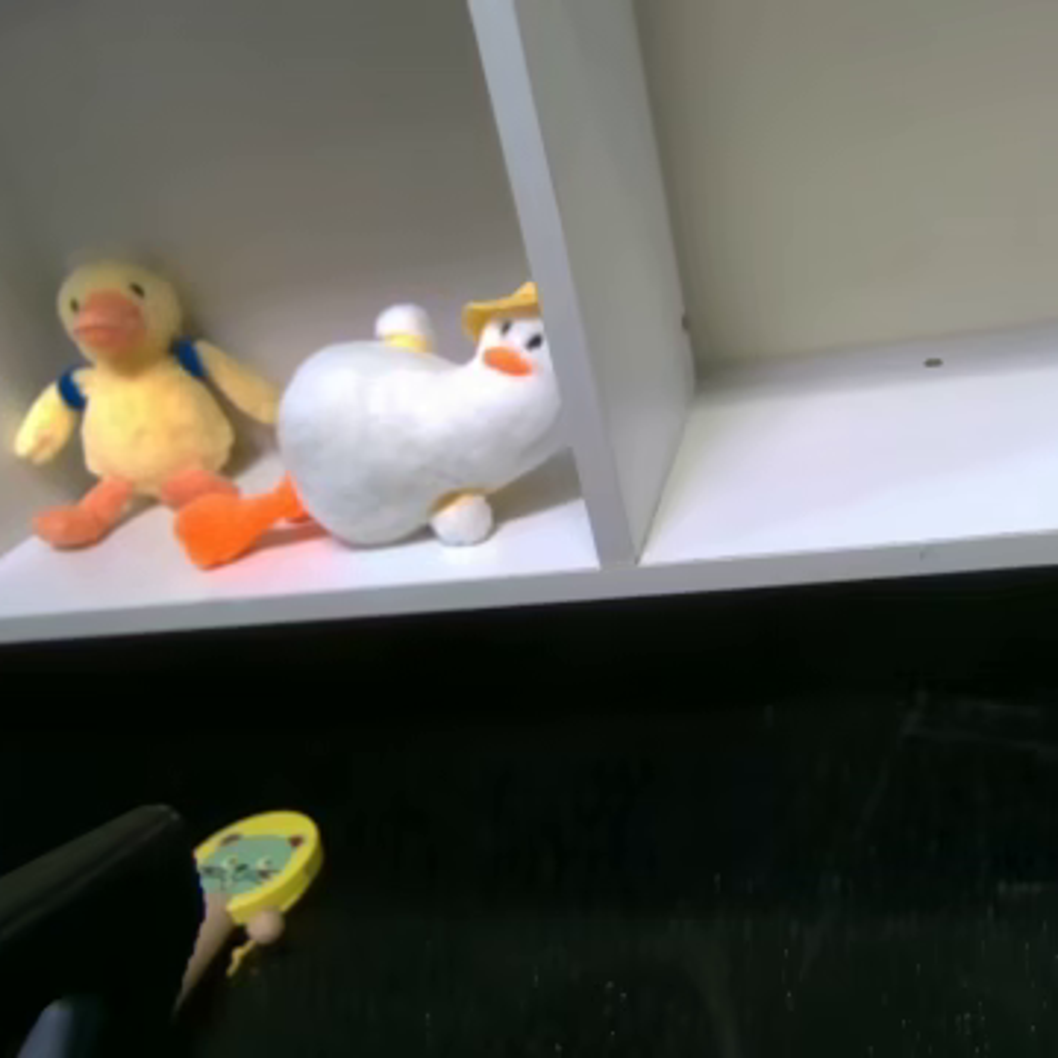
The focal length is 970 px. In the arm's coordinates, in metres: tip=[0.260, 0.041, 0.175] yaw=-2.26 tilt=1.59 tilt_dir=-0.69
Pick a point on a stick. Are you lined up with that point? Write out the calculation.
Stick: pixel (251, 874)
Spot straight below the gripper: below the picture
Offset right in the picture ≈ -0.178 m
Offset up in the picture ≈ 0.164 m
Picture right, in the arm's axes = (cos(yaw), sin(yaw)) = (cos(-2.26), sin(-2.26)) = (-0.636, -0.772)
Picture up, in the arm's axes = (-sin(yaw), cos(yaw)) = (0.772, -0.636)
Move = offset right × picture right + offset up × picture up = -0.178 × (-0.636, -0.772) + 0.164 × (0.772, -0.636) = (0.240, 0.033) m
New position = tip + move = (0.260, 0.041) + (0.240, 0.033) = (0.500, 0.074) m
Length of the move = √(0.240² + 0.033²) = 0.242 m
Lined up (within 0.02 m)? 0.242 ≥ 0.02, so no
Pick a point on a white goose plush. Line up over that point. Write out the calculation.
White goose plush: pixel (412, 427)
Spot straight below the gripper: below the picture
Offset right in the picture ≈ -0.099 m
Offset up in the picture ≈ 0.244 m
Picture right, in the arm's axes = (cos(yaw), sin(yaw)) = (cos(-2.26), sin(-2.26)) = (-0.636, -0.772)
Picture up, in the arm's axes = (-sin(yaw), cos(yaw)) = (0.772, -0.636)
Move = offset right × picture right + offset up × picture up = -0.099 × (-0.636, -0.772) + 0.244 × (0.772, -0.636) = (0.251, -0.079) m
New position = tip + move = (0.260, 0.041) + (0.251, -0.079) = (0.511, -0.038) m
Length of the move = √(0.251² + (-0.079)²) = 0.263 m
Lined up to begin with (within 0.02 m)? 0.263 ≥ 0.02, so no
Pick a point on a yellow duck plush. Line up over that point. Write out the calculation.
Yellow duck plush: pixel (130, 398)
Spot straight below the gripper: below the picture
Offset right in the picture ≈ -0.257 m
Offset up in the picture ≈ 0.338 m
Picture right, in the arm's axes = (cos(yaw), sin(yaw)) = (cos(-2.26), sin(-2.26)) = (-0.636, -0.772)
Picture up, in the arm's axes = (-sin(yaw), cos(yaw)) = (0.772, -0.636)
Move = offset right × picture right + offset up × picture up = -0.257 × (-0.636, -0.772) + 0.338 × (0.772, -0.636) = (0.424, -0.017) m
New position = tip + move = (0.260, 0.041) + (0.424, -0.017) = (0.684, 0.024) m
Length of the move = √(0.424² + (-0.017)²) = 0.424 m
Lined up to begin with (within 0.02 m)? 0.424 ≥ 0.02, so no
